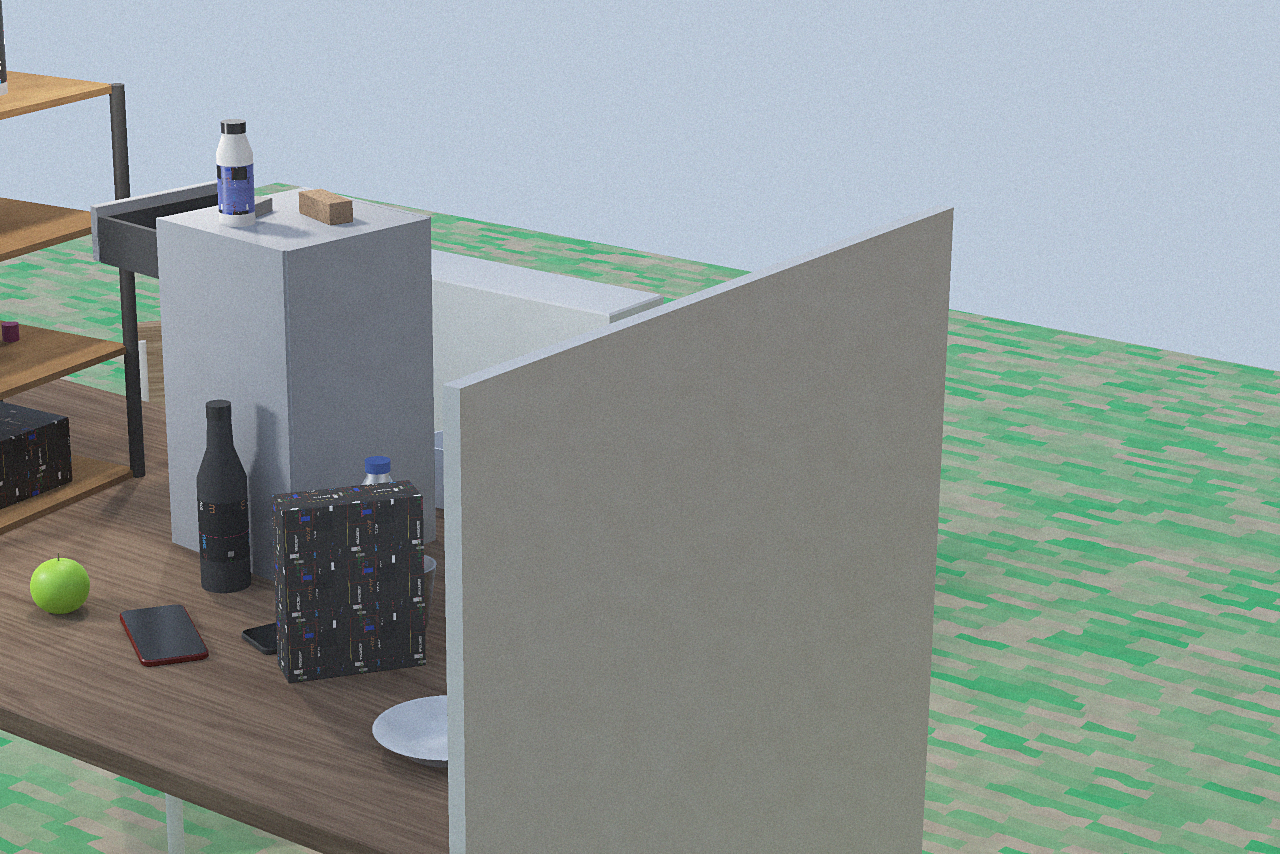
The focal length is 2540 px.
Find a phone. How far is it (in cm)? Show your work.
Position in the image: (163, 635)
Endpoints: (130, 639), (196, 630)
Size in the image = √((196 - 130)² + (639 - 630)²) = 67 px
True size ≈ 7.6 cm
Distance = focal length · true size / size in the image = 2540 · 7.6 / 67 = 288.1 cm
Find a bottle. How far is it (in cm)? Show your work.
Position in the image: (222, 507)
Endpoints: (218, 400), (226, 592)
Size in the image = √((226 - 218)² + (592 - 400)²) = 192 px
True size ≈ 23.7 cm
Distance = focal length · true size / size in the image = 2540 · 23.7 / 192 = 313.5 cm
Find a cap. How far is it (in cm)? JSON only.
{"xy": [10, 331], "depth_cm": 341.7}
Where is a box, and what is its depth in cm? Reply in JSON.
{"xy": [326, 206], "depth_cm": 307.3}
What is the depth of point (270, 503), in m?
3.079
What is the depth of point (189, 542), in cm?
320.9
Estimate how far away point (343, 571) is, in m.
2.802
